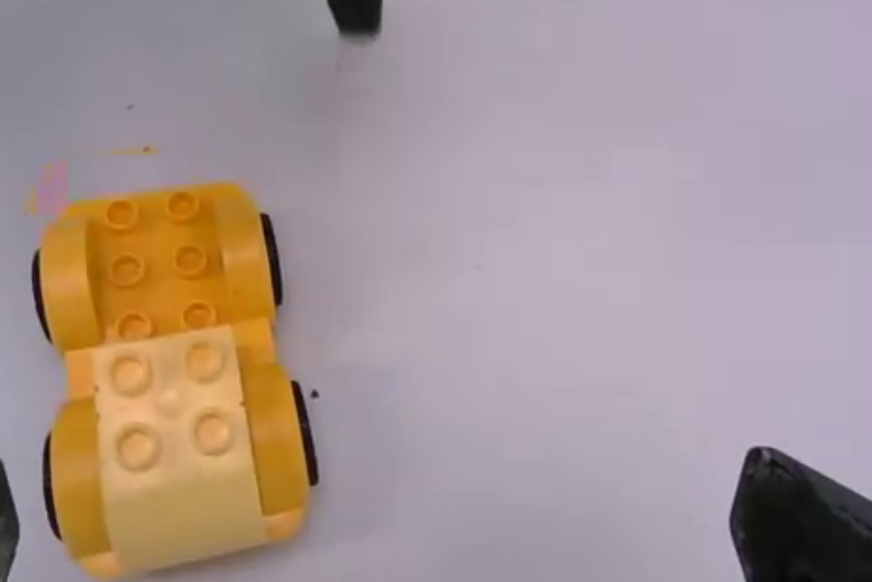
If the image were displayed upside down on a monitor, which of the black wheel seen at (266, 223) or the pale yellow block seen at (174, 445) would a viewer see further up the screen?
[A] the black wheel
[B] the pale yellow block
[B] the pale yellow block
Going by the picture, should the black wheel be shifted right or left to make it less off-centre?
[A] right
[B] left
[A] right
Zoomed in at the bottom of this image and scrolling up, which of the black wheel or the pale yellow block seen at (174, 445) comes into view first?
[A] the black wheel
[B] the pale yellow block
[B] the pale yellow block
